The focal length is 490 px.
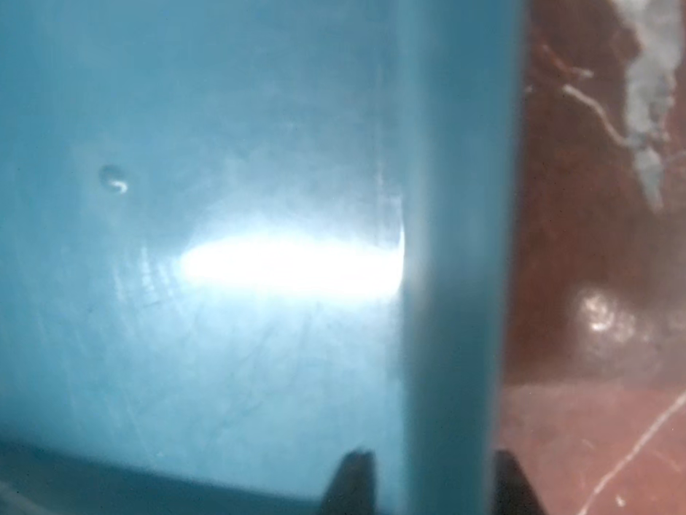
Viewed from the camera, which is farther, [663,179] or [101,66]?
[101,66]

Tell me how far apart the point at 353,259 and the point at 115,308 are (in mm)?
62

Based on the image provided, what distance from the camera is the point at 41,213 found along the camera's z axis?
4.92 inches

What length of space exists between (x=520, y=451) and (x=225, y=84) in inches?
3.98

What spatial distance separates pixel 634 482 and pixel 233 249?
0.345ft

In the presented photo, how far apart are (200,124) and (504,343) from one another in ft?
0.253

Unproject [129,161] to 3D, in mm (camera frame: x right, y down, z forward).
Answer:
(-44, -20, 112)

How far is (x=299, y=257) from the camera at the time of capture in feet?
0.357

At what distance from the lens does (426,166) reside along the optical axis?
90mm

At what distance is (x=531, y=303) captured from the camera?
10.0 cm

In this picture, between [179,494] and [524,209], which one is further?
[179,494]

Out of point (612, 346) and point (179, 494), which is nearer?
point (612, 346)

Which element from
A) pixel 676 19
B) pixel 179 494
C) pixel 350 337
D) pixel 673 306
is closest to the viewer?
pixel 676 19

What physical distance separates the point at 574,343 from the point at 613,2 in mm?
64

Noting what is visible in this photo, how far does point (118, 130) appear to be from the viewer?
109mm

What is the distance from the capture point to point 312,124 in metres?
0.095

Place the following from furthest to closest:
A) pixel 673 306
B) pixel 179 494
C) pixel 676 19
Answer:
1. pixel 179 494
2. pixel 673 306
3. pixel 676 19

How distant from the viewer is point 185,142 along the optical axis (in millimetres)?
106

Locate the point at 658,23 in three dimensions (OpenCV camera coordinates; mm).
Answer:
(52, -36, 71)

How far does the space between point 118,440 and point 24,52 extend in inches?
3.70

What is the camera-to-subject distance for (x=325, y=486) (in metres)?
0.135

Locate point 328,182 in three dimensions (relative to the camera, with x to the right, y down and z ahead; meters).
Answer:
(-0.002, -0.014, 0.099)

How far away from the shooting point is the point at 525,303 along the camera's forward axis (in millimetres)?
101
